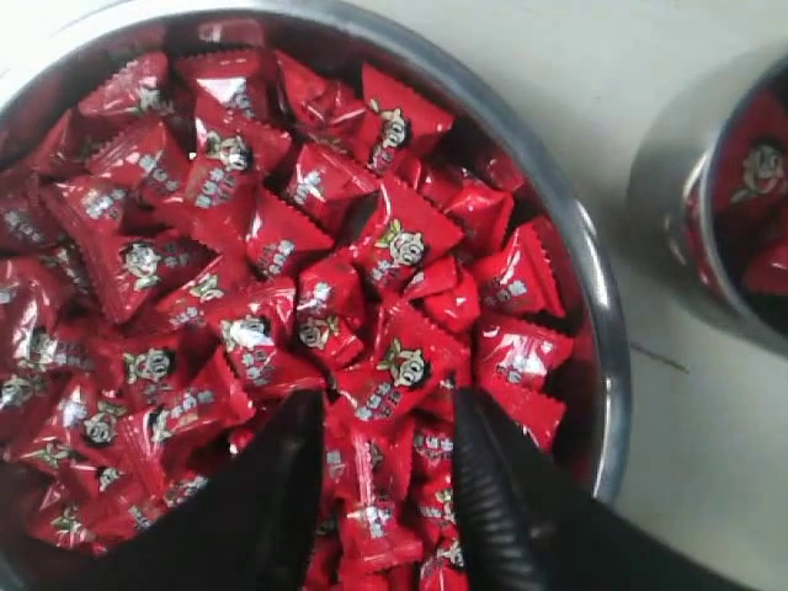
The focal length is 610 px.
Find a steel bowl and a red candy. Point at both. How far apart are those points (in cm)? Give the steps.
Steel bowl: pixel (329, 33), depth ≈ 16.6 cm
Red candy: pixel (518, 351), depth ≈ 18.4 cm
Gap across the image ≈ 10.5 cm
Depth gap = 18.4 - 16.6 = 1.8 cm
Straight-line distance = √(gap across the image² + depth gap²) = √(10.5² + 1.8²) = 10.7 cm
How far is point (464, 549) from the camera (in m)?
0.10
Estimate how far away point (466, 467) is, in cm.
10.2
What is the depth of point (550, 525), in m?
0.07
